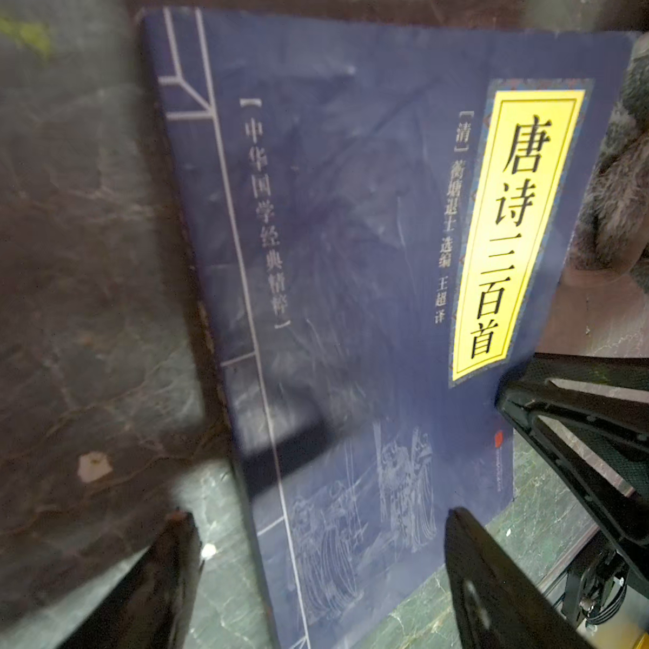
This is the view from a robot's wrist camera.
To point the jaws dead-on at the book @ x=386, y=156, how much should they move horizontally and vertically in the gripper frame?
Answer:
To center the book on the tool axis, the gripper moves 1.6 cm right and 8.1 cm up.
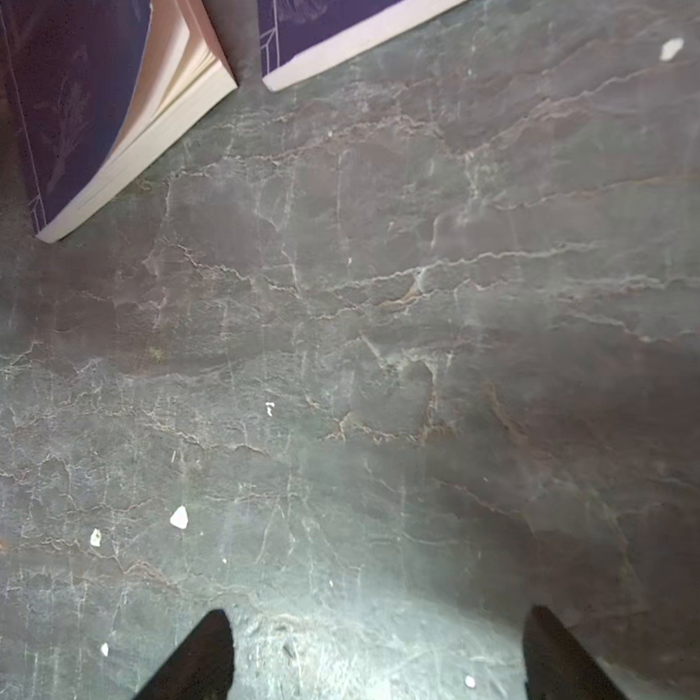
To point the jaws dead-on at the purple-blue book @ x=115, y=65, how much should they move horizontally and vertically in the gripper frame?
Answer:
To center the purple-blue book @ x=115, y=65 on the tool axis, the gripper moves 12.4 cm left and 12.1 cm up.
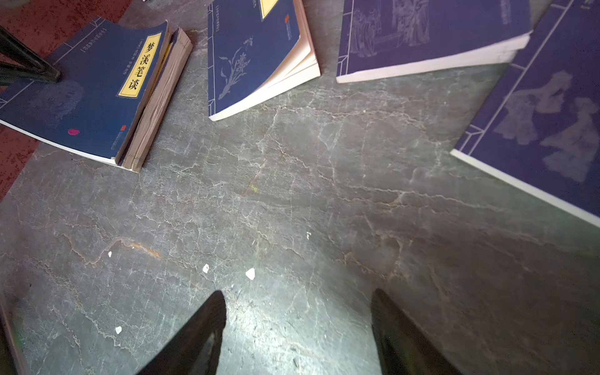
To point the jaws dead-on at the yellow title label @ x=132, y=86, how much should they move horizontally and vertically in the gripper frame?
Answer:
To center the yellow title label @ x=132, y=86 on the tool axis, the gripper moves 20.9 cm left and 7.3 cm up.
